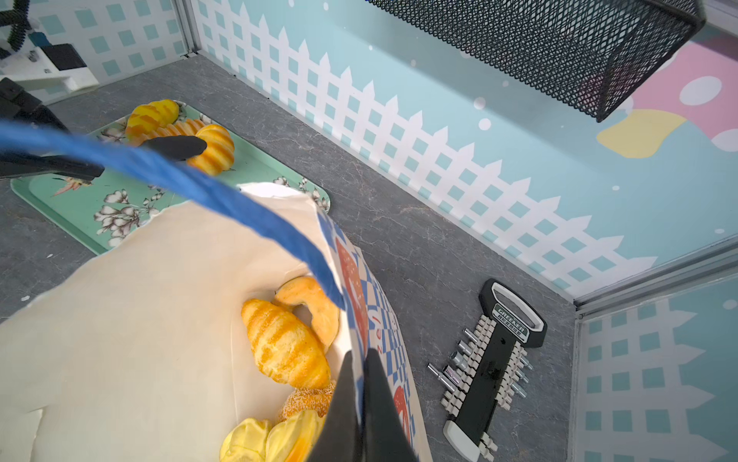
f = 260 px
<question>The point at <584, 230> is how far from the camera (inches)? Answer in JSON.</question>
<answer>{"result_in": 19}</answer>
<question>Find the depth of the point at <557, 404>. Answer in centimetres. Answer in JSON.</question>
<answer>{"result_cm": 43}</answer>
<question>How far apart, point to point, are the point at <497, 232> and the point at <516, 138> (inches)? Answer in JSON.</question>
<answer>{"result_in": 8}</answer>
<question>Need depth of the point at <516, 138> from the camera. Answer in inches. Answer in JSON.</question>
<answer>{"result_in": 18}</answer>
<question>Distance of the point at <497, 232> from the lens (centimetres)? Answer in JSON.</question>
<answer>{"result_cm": 59}</answer>
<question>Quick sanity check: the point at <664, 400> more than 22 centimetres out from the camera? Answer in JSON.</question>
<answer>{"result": true}</answer>
